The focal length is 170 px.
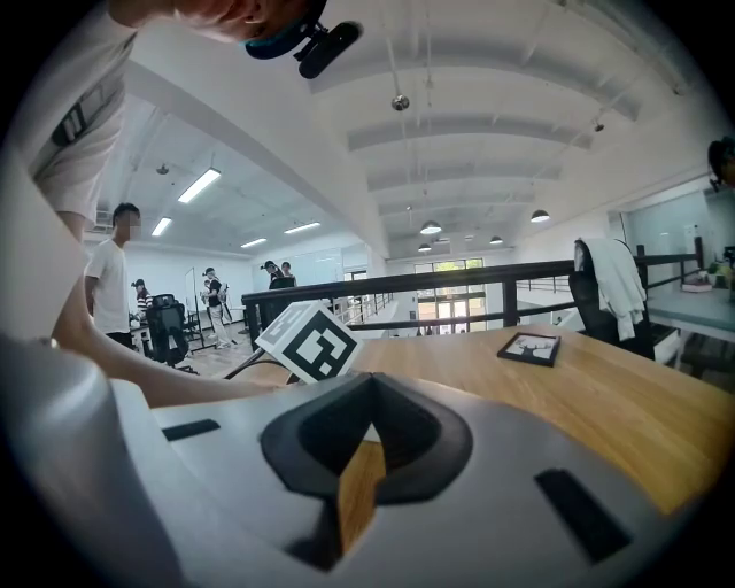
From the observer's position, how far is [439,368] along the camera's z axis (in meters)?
0.40

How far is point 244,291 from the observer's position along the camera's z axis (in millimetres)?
5634

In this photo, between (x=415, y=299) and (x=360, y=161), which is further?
(x=415, y=299)

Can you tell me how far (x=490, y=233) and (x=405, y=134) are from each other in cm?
454.4

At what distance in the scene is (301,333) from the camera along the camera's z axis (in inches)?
5.22

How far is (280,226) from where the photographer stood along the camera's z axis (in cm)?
531.2

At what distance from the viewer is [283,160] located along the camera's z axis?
1.15 metres

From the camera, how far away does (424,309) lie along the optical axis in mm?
6498

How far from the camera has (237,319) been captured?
515.3cm

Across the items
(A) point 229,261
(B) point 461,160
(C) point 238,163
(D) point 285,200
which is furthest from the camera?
(A) point 229,261

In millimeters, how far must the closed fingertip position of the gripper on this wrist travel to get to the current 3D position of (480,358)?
433

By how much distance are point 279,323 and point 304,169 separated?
6.362 ft

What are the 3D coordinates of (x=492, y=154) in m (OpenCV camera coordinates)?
(2.504, -2.874, 2.637)

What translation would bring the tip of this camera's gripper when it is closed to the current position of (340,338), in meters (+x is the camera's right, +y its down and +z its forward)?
(-0.023, -0.010, 0.048)

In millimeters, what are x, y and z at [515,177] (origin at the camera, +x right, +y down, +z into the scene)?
(3376, -2704, 2973)

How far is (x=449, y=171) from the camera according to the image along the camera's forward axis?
3376mm

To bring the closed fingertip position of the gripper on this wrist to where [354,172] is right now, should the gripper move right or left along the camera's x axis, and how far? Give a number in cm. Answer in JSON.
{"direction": "left", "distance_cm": 36.4}

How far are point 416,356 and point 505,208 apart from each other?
20.490 feet

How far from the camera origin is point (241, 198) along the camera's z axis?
3320 mm

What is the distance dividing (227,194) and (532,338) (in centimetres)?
524.3

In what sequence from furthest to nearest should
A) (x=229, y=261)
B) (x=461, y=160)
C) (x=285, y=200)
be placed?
(x=229, y=261) > (x=285, y=200) > (x=461, y=160)

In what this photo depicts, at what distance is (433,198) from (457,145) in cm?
191.8

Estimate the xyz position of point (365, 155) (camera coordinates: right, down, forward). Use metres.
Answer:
(-0.135, -2.638, 2.868)

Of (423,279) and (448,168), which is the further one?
(448,168)

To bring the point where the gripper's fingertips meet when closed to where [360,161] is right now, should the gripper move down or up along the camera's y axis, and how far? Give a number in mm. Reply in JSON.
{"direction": "up", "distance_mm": 2685}

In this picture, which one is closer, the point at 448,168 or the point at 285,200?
the point at 448,168

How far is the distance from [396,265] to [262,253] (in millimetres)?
5045
